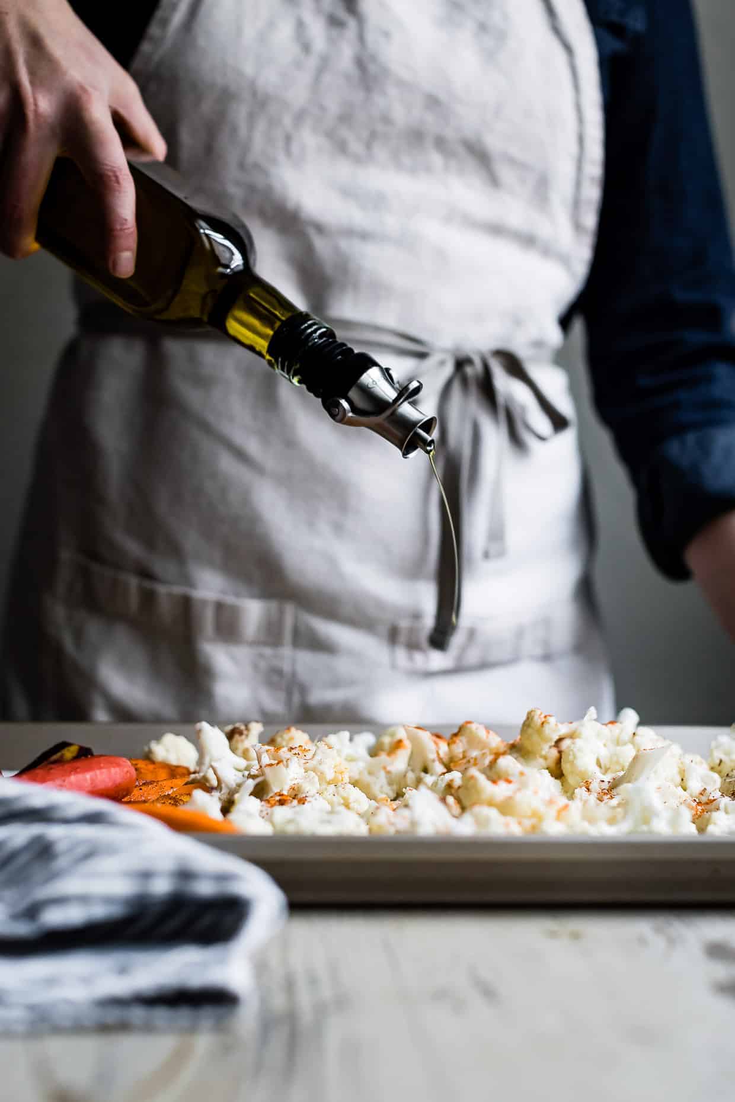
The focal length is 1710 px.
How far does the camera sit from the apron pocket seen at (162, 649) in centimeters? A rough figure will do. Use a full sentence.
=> The camera sees the apron pocket seen at (162, 649) at a depth of 136 centimeters.
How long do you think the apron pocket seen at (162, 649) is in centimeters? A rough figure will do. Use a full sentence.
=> Lengthwise, the apron pocket seen at (162, 649) comes in at around 20 centimeters.
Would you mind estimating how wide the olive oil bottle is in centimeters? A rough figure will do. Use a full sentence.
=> Edge to edge, the olive oil bottle spans 6 centimeters.
